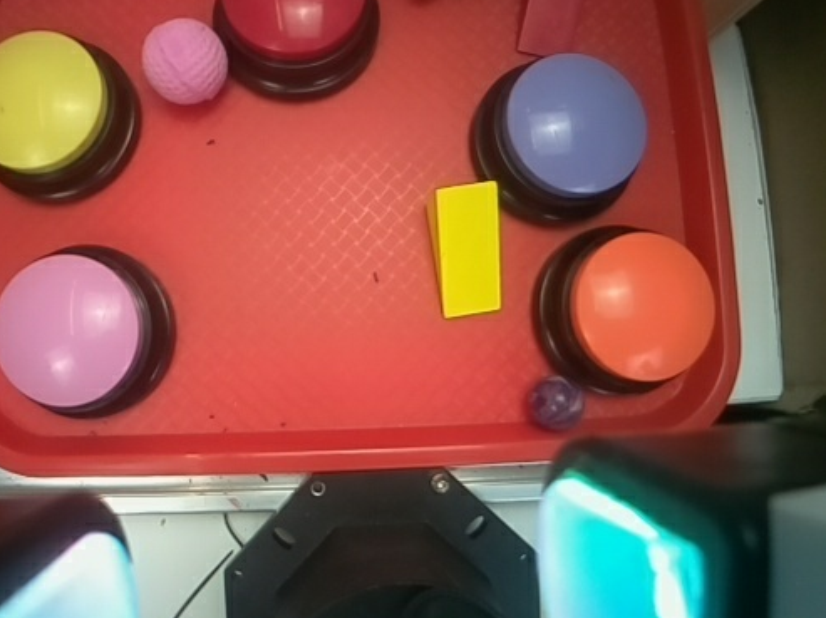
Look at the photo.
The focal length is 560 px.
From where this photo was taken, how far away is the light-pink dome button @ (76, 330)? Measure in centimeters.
About 24.3 cm.
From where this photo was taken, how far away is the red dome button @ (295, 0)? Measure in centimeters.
About 25.8 cm.
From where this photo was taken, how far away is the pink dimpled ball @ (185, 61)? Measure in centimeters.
About 25.9 cm.
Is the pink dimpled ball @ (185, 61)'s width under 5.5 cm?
Yes.
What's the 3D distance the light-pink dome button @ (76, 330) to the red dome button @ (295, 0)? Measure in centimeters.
About 18.5 cm.
